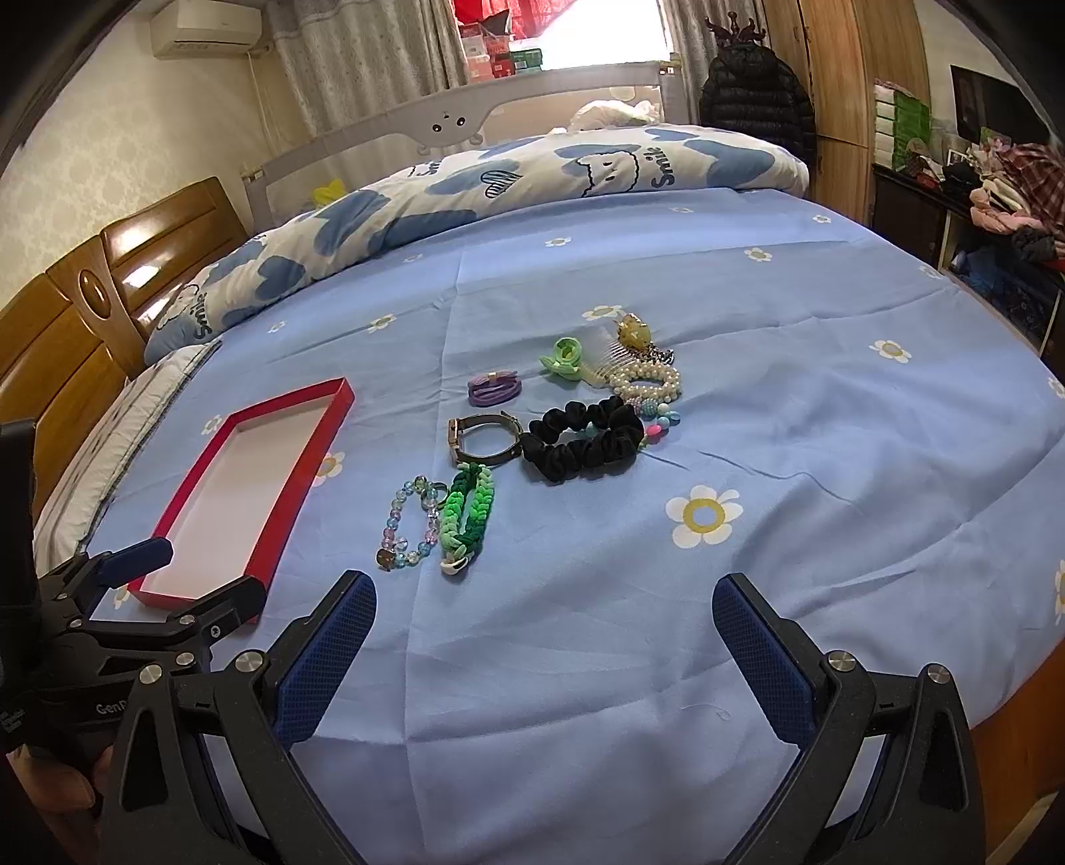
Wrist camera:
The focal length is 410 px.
(1) How long is the black scrunchie, measured along its longest visible side? A rough figure will do.
Solution: 86 millimetres.
(2) Tell me how far into the scene the black scrunchie sits, measured from the camera. A rough figure will do.
Solution: 277 millimetres.
(3) Looking at this photo, what's the depth of the red-rimmed white tray? A rough figure will do.
Solution: 323 millimetres.
(4) Length of the straight line joining the black scrunchie at pixel (619, 440) and the red-rimmed white tray at pixel (227, 521)? A rough figure will do.
Solution: 381 millimetres.
